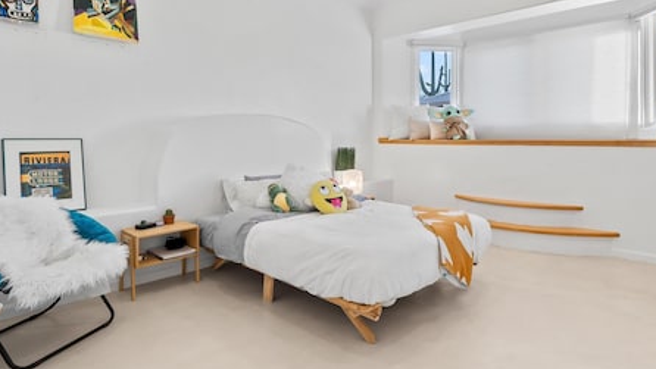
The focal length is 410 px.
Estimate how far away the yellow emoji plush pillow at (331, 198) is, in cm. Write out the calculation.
Endpoints: (308, 197), (347, 197)
True span ≈ 30.2 cm
Apparent span = 347 - 308 = 39 px
Depth = focal length * true span / apparent span = 410 * 30.2 / 39 = 317.5 cm
